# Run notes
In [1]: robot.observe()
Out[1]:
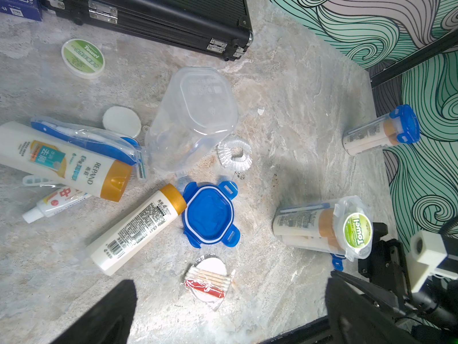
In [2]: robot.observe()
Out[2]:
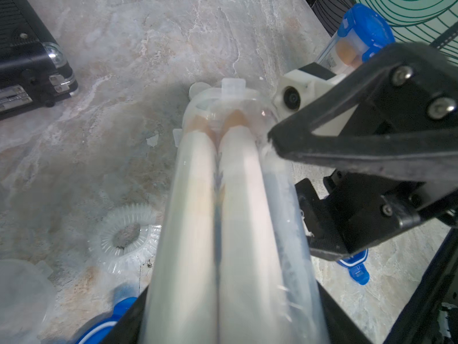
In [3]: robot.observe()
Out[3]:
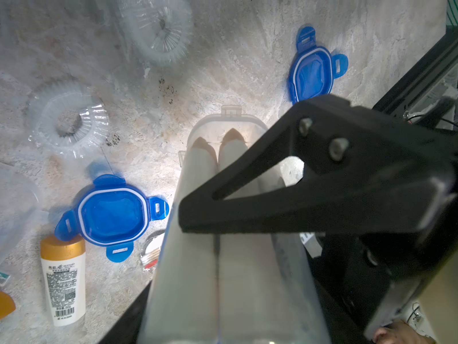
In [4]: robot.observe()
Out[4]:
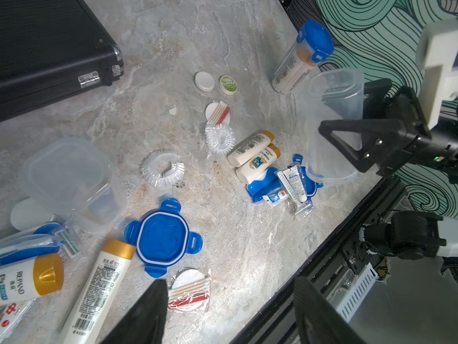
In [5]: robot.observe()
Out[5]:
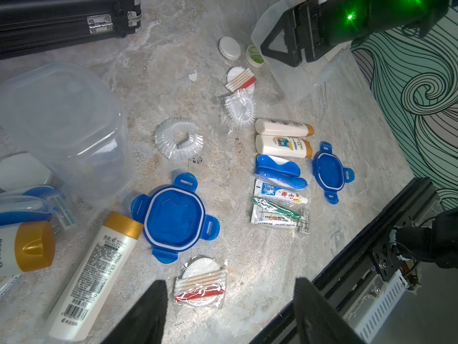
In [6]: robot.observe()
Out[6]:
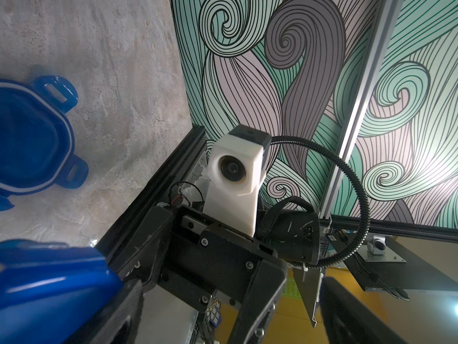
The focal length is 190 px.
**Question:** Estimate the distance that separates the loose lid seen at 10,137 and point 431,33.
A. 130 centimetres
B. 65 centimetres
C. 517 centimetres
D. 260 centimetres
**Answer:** B

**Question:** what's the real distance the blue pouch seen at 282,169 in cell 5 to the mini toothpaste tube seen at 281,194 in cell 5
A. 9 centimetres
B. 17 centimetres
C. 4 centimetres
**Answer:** C

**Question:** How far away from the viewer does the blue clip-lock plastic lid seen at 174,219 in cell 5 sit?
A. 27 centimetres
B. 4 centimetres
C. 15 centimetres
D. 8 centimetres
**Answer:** A

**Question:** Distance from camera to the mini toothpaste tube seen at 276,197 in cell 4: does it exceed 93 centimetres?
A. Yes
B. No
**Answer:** B

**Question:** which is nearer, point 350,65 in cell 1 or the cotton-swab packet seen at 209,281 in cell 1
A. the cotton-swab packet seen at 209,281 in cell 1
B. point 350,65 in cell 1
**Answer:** A

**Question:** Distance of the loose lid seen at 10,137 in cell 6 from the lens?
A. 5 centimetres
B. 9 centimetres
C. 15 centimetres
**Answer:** C

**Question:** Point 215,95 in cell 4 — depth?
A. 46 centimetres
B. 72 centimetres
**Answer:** A

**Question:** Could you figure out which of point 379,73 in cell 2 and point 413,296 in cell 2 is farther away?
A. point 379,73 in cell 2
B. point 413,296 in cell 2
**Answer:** B

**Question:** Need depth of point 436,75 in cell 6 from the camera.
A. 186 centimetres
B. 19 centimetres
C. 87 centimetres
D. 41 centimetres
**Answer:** D

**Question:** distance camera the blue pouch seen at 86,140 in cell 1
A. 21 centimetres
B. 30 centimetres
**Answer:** A

